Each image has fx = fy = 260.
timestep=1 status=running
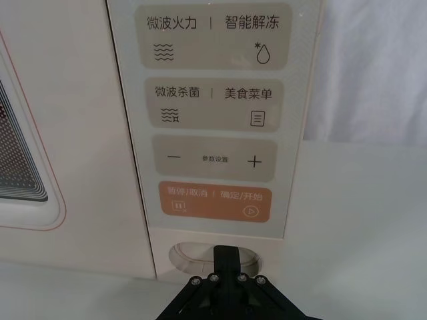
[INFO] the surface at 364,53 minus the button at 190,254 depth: 23.9 centimetres
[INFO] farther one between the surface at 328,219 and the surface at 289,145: The surface at 328,219
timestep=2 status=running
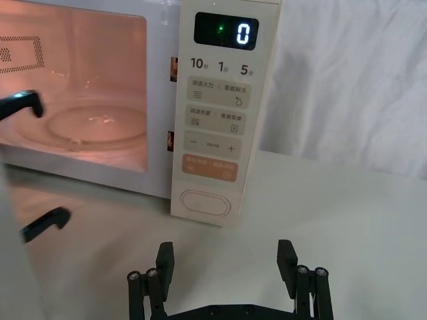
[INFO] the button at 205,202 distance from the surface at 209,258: 6.1 centimetres
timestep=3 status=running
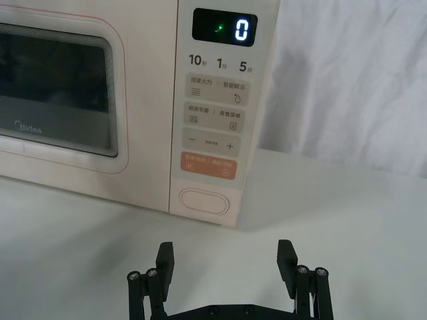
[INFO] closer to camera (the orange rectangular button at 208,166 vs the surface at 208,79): The surface at 208,79
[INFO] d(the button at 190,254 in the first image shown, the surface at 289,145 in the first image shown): 9.4 centimetres
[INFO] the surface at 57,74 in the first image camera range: 11.8 centimetres
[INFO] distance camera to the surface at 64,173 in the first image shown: 14.7 centimetres
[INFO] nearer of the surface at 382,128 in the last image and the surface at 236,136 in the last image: The surface at 236,136 in the last image
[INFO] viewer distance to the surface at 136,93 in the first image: 11.5 centimetres
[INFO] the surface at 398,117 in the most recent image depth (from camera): 55.0 centimetres
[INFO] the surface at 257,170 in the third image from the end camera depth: 12.6 centimetres
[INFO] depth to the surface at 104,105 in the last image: 27.5 centimetres
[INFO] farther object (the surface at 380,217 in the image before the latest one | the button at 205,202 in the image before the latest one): The surface at 380,217 in the image before the latest one
